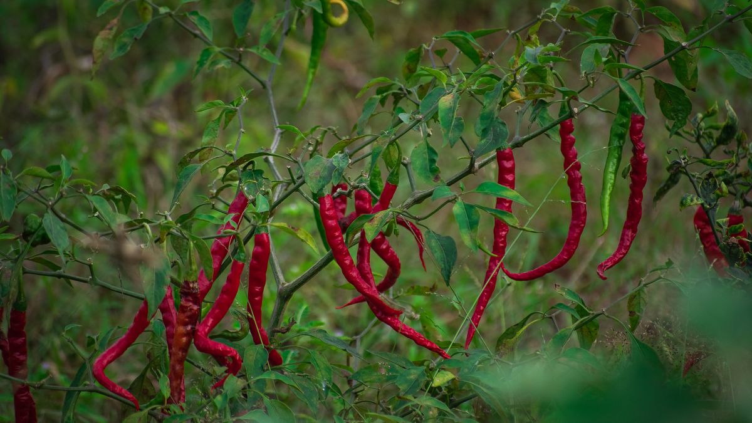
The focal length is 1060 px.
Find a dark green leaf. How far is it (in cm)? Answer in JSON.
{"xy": [442, 253], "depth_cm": 72.2}
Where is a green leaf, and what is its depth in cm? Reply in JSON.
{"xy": [500, 192], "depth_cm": 71.8}
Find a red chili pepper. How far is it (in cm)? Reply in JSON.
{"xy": [497, 240], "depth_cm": 79.8}
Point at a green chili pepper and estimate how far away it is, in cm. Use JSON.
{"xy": [615, 155], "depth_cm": 78.9}
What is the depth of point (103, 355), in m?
0.764
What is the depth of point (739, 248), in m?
0.799
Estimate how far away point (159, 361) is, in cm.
81.6
